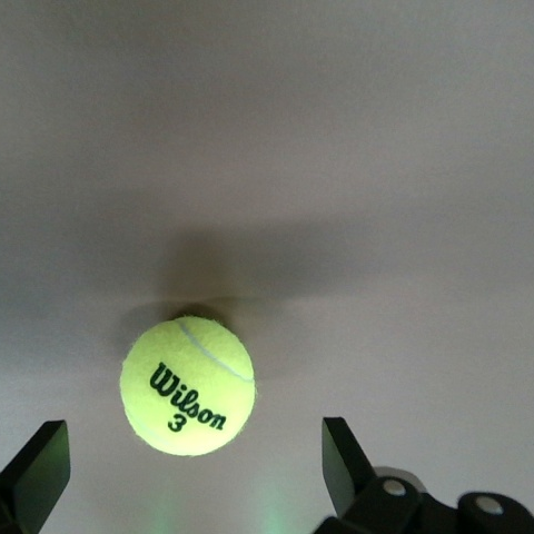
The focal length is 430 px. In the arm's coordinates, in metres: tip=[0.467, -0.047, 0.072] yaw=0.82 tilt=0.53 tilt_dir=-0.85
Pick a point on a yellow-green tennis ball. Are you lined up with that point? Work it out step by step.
Yellow-green tennis ball: at (188, 388)
Going straight down, the gripper lands at: (205, 332)
Offset right in the picture: about -0.006 m
Offset up in the picture: about -0.011 m
Picture right, in the arm's axes = (cos(yaw), sin(yaw)) = (cos(0.82), sin(0.82)) = (0.682, 0.731)
Picture up, in the arm's axes = (-sin(yaw), cos(yaw)) = (-0.731, 0.682)
Move = offset right * picture right + offset up * picture up = -0.006 * (0.682, 0.731) + (-0.011) * (-0.731, 0.682) = (0.004, -0.012) m
New position = tip + move = (0.467, -0.047) + (0.004, -0.012) = (0.471, -0.059) m
Distance to move = sqrt(0.004^2 + (-0.012)^2) = 0.013 m
Lined up (within 0.02 m)? 0.013 < 0.02, so yes
